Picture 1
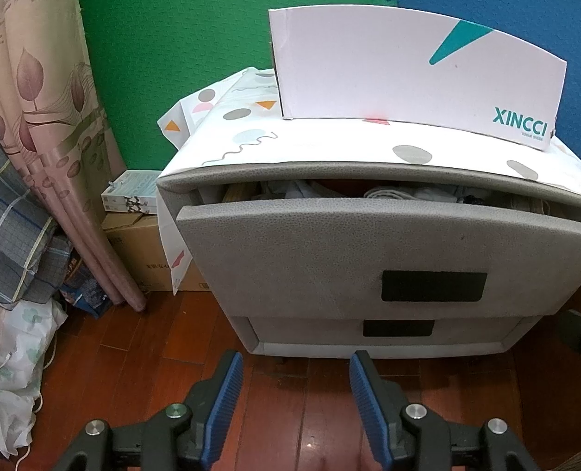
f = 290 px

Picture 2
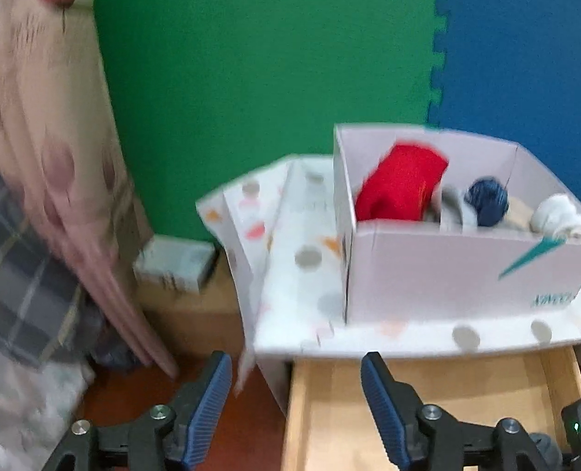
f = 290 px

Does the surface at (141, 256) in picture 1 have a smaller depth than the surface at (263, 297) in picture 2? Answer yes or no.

no

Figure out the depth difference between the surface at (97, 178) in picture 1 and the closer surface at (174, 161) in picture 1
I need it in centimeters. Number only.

31.3

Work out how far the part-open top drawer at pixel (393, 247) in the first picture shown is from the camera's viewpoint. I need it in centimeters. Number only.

22.6

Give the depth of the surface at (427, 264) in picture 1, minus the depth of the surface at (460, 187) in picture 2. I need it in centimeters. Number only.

-15.1

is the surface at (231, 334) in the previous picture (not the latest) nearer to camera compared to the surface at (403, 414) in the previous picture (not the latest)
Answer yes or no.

no

